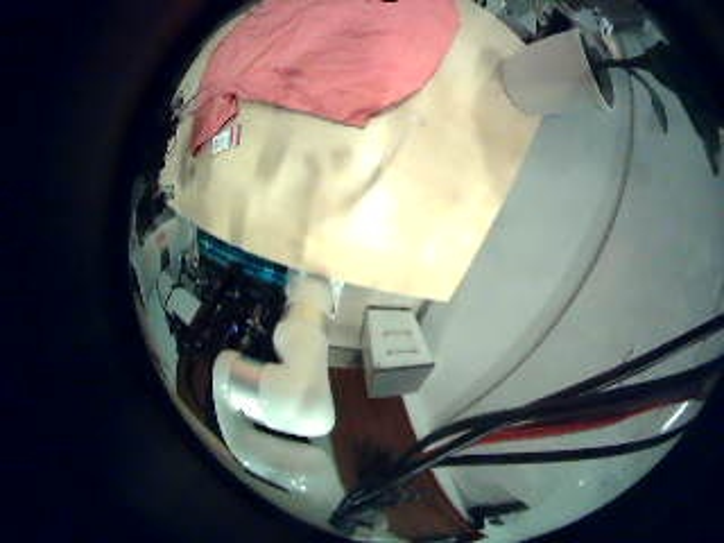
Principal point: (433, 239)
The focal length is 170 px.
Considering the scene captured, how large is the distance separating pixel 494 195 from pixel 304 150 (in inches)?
15.83

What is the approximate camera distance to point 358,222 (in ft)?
0.99

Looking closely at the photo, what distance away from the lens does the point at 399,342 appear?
3.259 feet

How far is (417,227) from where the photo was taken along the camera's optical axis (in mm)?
348

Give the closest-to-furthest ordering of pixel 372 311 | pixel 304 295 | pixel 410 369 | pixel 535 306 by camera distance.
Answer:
pixel 304 295 → pixel 535 306 → pixel 410 369 → pixel 372 311

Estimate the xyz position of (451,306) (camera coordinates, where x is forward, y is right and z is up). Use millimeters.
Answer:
(1052, 112, -438)

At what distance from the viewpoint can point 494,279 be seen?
860 millimetres

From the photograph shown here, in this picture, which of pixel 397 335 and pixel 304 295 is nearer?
pixel 304 295

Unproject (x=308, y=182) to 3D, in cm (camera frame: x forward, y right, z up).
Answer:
(24.1, -21.5, 9.8)

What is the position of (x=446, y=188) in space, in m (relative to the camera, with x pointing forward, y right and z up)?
(0.340, 0.026, 0.103)

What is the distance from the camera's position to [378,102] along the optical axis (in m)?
0.22

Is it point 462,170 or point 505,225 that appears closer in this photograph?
point 462,170

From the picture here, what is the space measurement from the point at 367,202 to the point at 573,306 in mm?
764

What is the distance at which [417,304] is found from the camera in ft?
4.31

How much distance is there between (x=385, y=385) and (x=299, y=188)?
3.948ft

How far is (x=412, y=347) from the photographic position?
993 mm

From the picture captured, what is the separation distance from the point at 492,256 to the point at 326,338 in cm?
84.5

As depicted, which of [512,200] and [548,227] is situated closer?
[548,227]

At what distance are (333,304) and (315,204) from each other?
0.807 feet

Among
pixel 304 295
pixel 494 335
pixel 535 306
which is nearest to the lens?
pixel 304 295

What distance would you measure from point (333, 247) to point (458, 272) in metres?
0.30

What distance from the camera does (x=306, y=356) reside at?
15.8 centimetres

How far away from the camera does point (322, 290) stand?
0.29 meters
